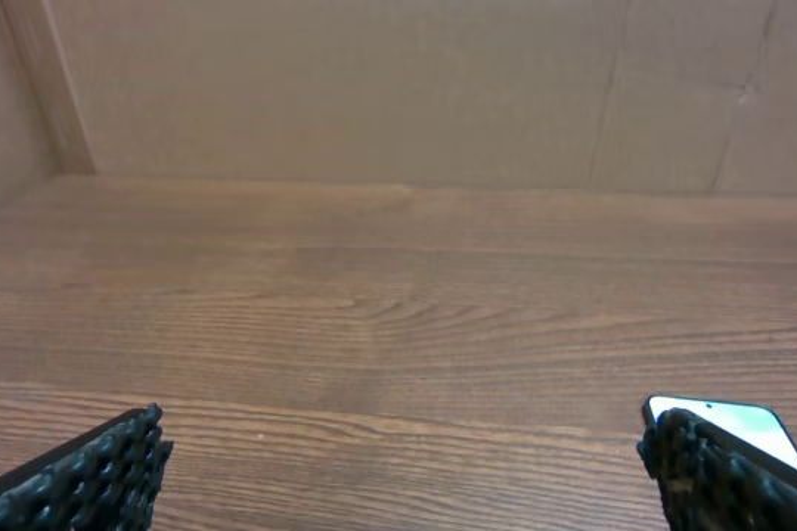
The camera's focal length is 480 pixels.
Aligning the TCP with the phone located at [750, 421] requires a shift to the right.
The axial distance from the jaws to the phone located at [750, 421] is 14.6 cm.
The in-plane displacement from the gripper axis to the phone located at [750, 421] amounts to 21.6 cm right and 13.7 cm down.
